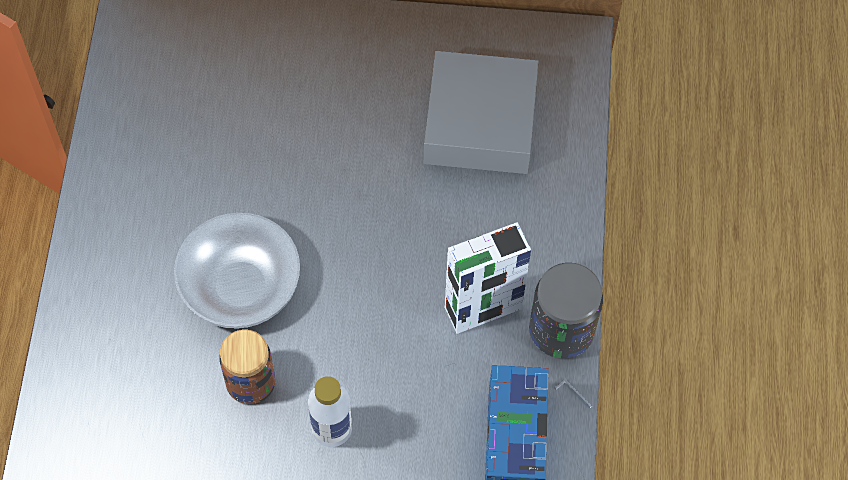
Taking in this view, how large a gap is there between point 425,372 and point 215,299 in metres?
0.278

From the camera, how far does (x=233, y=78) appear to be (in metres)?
2.221

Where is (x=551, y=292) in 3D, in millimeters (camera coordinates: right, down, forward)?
(150, 62, 1959)

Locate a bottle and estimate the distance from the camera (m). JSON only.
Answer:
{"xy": [330, 412], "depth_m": 1.904}

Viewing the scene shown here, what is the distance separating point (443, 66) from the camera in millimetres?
2168

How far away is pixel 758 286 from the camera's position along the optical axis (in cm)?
300.8

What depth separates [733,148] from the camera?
3.134 metres

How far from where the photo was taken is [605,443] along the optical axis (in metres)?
2.873

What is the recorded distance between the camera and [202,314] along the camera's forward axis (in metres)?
2.039

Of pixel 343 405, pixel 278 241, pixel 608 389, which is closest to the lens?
pixel 343 405

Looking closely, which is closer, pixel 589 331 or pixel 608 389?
pixel 589 331

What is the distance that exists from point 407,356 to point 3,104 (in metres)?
1.125

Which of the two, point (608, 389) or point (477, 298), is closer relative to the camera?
point (477, 298)

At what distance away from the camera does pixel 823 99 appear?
3184 mm

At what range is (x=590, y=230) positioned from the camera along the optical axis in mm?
2127

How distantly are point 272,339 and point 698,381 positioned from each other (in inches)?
43.53

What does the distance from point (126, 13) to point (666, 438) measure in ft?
3.994

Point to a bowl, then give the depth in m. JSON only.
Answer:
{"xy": [237, 270], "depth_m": 2.091}

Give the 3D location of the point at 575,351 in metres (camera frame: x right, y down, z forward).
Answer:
(0.185, 0.136, 2.027)
